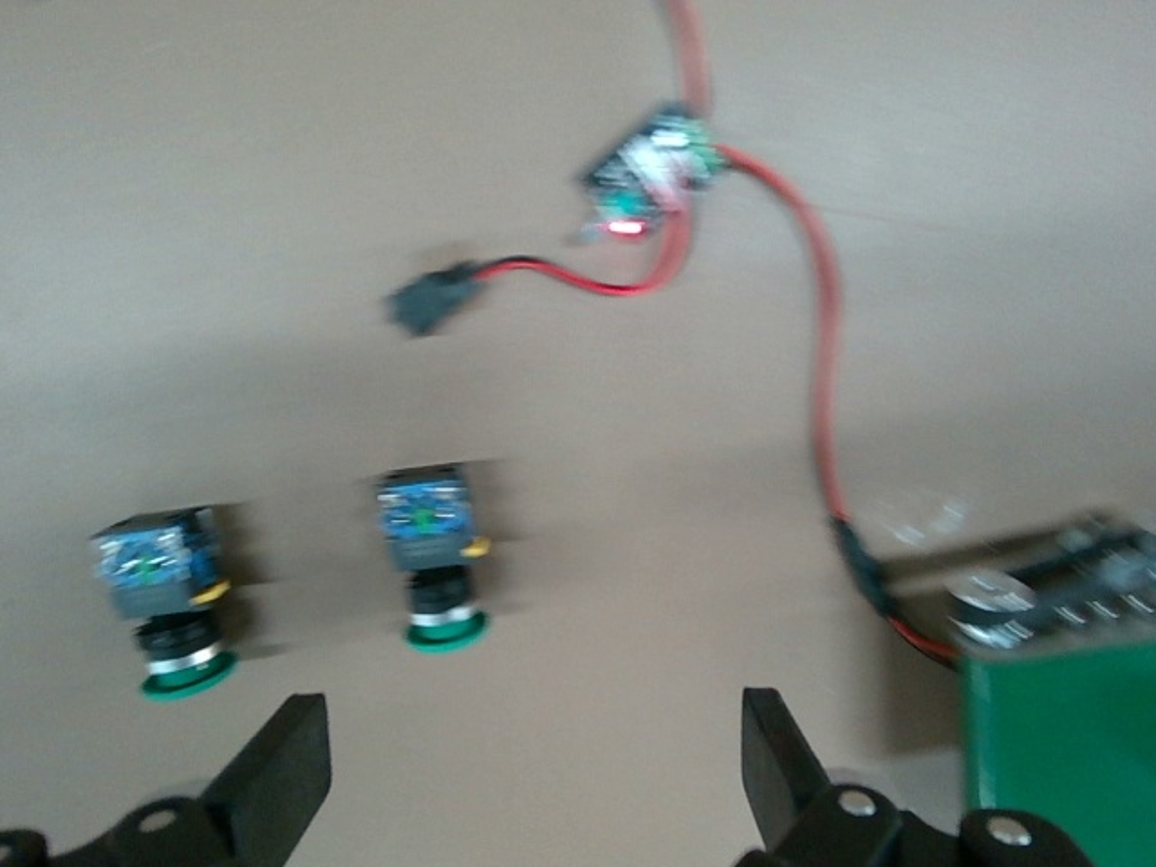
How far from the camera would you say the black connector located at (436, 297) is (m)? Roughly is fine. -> 0.29m
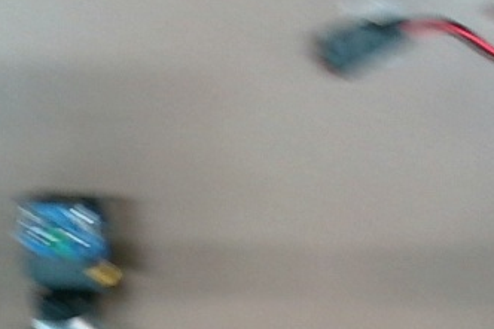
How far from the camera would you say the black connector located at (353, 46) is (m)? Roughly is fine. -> 0.26m
